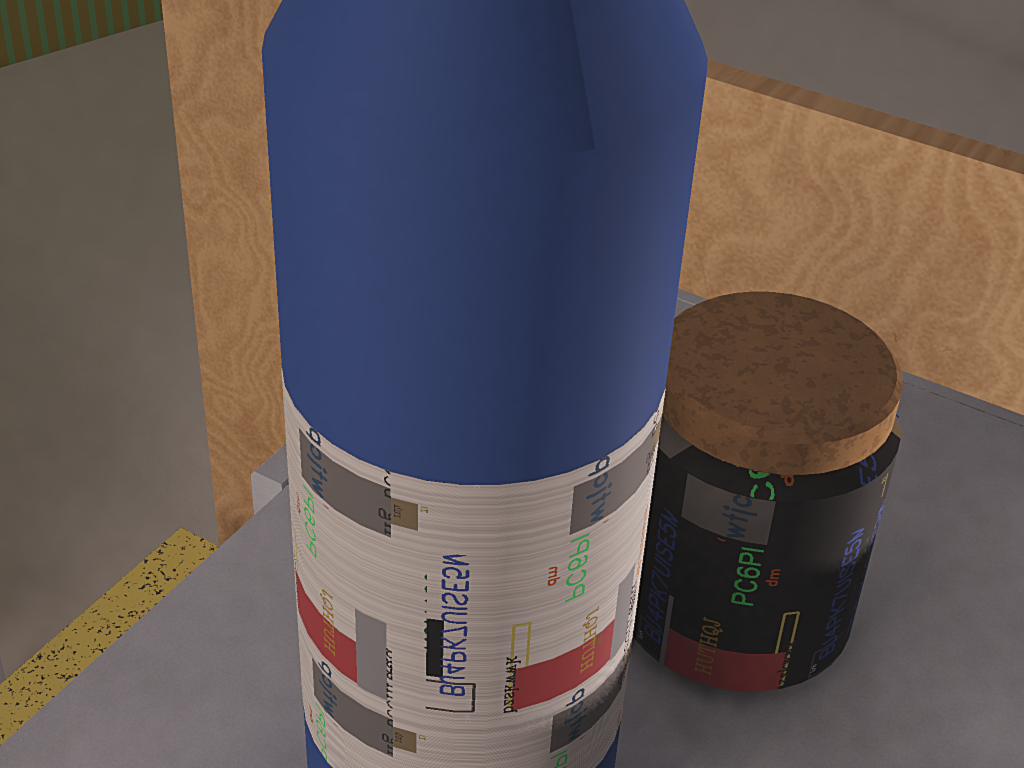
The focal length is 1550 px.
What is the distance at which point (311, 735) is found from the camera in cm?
41.3

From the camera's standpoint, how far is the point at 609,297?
30.2 centimetres

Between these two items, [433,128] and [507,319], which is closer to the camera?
[433,128]

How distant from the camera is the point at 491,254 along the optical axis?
0.286 metres

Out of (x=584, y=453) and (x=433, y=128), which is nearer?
(x=433, y=128)

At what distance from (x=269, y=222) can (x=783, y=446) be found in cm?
74.1

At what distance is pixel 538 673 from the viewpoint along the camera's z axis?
0.364 meters

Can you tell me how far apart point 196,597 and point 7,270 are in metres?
2.818

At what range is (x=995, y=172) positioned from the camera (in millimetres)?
790

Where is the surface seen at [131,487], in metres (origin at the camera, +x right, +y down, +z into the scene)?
(-0.653, 0.178, 2.663)

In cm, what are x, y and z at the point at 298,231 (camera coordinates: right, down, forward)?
(-4.2, -3.0, 30.4)

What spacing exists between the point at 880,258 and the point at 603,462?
0.559m

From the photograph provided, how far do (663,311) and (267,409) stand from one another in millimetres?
927

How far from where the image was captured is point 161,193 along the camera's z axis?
133.90 inches

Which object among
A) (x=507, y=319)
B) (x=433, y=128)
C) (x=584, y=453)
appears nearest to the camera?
(x=433, y=128)

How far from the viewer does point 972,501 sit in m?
0.555

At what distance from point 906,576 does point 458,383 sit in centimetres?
27.0

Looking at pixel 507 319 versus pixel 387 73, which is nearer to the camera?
pixel 387 73

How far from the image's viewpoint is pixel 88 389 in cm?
286.5

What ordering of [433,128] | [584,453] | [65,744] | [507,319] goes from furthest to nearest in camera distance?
[65,744], [584,453], [507,319], [433,128]

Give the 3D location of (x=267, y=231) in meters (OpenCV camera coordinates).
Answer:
(-0.175, -0.109, 1.110)

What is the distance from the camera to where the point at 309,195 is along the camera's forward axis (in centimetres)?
29.5

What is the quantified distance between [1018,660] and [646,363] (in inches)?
9.33
